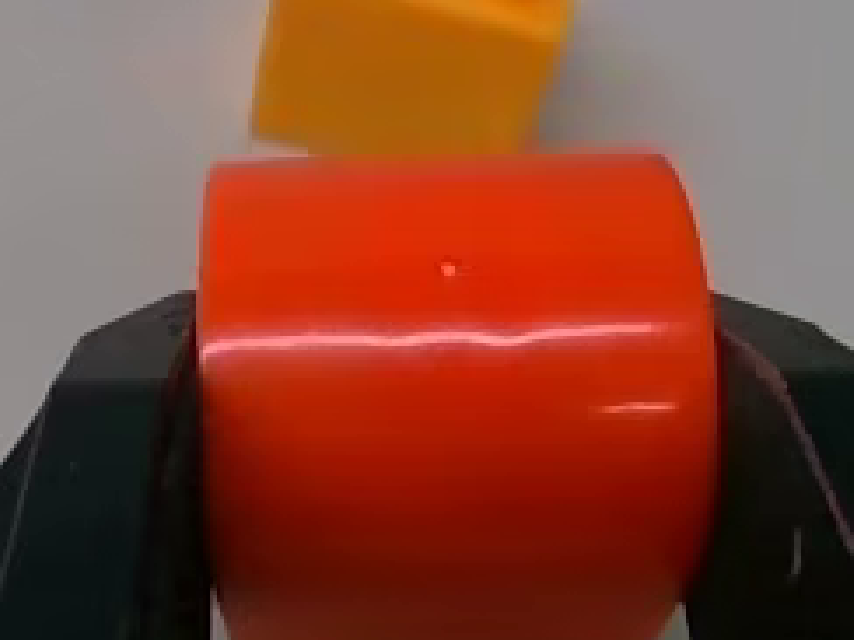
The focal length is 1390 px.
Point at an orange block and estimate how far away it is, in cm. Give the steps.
Pixel: (460, 386)
Opposite edges: (205, 417), (716, 405)
Apparent span = sqrt((716 - 205)^2 + (417 - 405)^2) = 511 px
Actual span: about 3.0 cm
Distance = focal length * actual span / apparent span = 1390 * 3.0 / 511 = 8.2 cm
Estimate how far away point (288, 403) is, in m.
0.081
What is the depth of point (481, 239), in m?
0.086
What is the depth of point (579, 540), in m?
0.082
